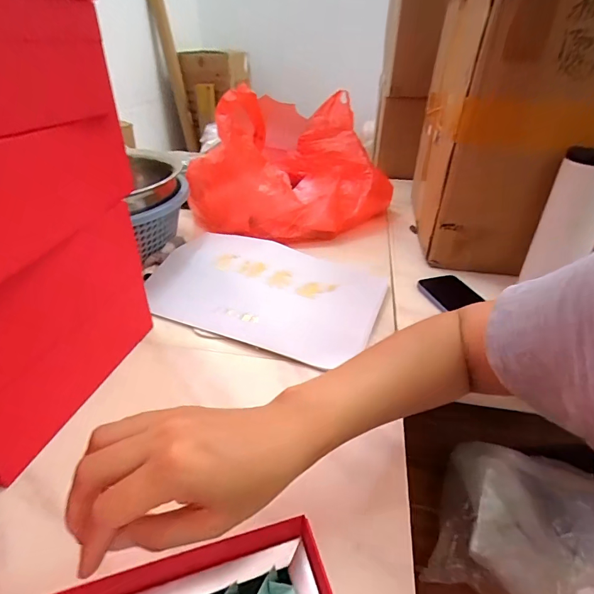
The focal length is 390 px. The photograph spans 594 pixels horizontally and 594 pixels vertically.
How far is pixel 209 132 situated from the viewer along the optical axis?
4.909ft

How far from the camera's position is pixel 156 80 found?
2.27 meters

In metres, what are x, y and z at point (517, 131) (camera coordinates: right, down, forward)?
(0.300, -0.227, 0.530)

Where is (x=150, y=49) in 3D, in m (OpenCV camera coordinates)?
(-0.890, -1.499, 2.267)

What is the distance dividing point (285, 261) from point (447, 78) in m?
0.43

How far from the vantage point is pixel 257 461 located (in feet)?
0.71

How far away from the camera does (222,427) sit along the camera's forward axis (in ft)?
0.73

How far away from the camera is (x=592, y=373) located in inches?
8.70

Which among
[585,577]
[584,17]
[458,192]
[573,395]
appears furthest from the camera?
[585,577]

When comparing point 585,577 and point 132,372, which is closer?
point 132,372

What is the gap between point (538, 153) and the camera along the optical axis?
1.768ft

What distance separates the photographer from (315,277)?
1.987 feet

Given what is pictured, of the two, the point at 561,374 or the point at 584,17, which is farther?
the point at 584,17

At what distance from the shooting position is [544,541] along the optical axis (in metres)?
0.90

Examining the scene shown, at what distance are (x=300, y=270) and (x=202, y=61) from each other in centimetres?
222.0

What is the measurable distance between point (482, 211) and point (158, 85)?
2353mm

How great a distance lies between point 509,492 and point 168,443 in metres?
1.08

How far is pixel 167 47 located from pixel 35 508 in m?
2.61

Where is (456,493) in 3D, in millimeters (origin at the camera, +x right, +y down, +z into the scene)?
(444, 552, 1117)

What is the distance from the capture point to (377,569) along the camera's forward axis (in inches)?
11.99

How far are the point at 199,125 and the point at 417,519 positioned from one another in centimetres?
245.9

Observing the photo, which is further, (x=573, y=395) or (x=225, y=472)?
(x=573, y=395)

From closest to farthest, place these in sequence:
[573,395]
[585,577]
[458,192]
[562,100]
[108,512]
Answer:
[108,512] < [573,395] < [562,100] < [458,192] < [585,577]
